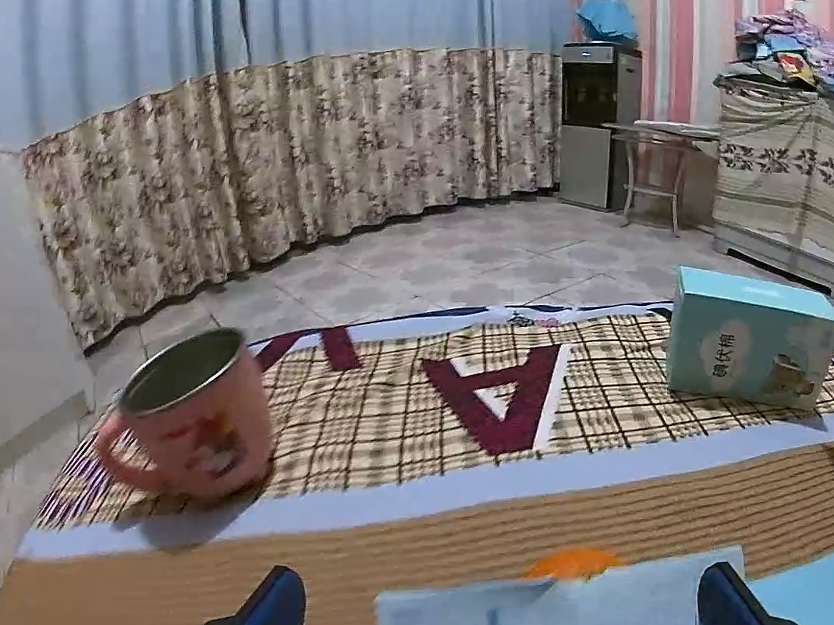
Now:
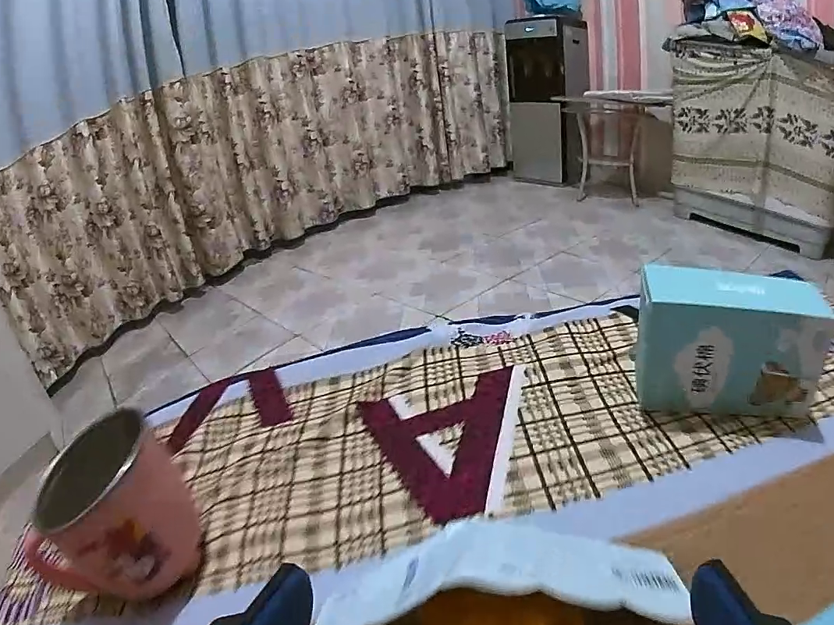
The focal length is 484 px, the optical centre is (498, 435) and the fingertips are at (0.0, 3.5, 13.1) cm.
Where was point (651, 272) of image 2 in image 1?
[686, 273]
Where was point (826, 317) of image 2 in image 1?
out of view
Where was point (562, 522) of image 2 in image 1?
[598, 462]
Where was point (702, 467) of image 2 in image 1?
[718, 436]
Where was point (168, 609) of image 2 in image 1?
[232, 507]
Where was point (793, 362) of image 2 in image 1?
[802, 357]
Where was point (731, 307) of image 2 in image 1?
[752, 304]
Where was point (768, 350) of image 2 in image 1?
[781, 344]
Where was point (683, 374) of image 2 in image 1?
[707, 360]
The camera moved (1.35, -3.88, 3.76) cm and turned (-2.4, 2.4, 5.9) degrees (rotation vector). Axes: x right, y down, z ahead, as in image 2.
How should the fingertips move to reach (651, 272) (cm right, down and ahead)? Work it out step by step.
Same point in image 1: (686, 273)
Lens distortion: too large to triangulate
Estimated depth ≈ 24.1 cm
Right of the camera ≈ 8.3 cm
Down from the camera ≈ -8.8 cm
From the fingertips = (right, down, depth) - fingertips = (8.3, -8.8, 24.1) - (0.0, 3.5, 13.1) = (8.3, -12.3, 11.0) cm
If I closed now, would that point be between the fingertips? no
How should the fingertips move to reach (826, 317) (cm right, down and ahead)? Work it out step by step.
Same point in image 1: out of view, so can't triangulate
Estimated depth ≈ 20.4 cm
Right of the camera ≈ 17.1 cm
Down from the camera ≈ -6.1 cm
From the fingertips = (right, down, depth) - fingertips = (17.1, -6.1, 20.4) - (0.0, 3.5, 13.1) = (17.1, -9.6, 7.3) cm
If I closed now, would that point be between the fingertips? no
